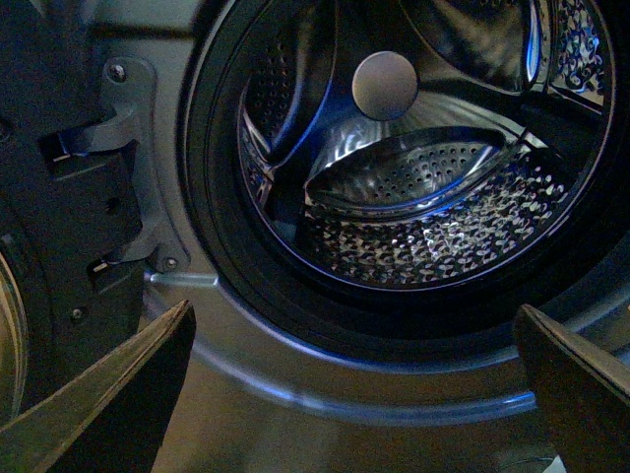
Q1. How far into the scene is point (346,118), counting from the camera, in mm? Roughly is fine.
A1. 688 mm

Q2. Is point (149,141) further back in the scene than point (535,53)?
A2. No

Q3. Guess how far point (336,323) is from the lens. (in mm) Roughly is fine.
A3. 360 mm

Q4. What's the z-distance of point (96,49) from the camera, in mm? Roughly is fine.
A4. 227 mm

Q5. Point (407,139) — depth, in mm? Roughly is fine.
A5. 713 mm

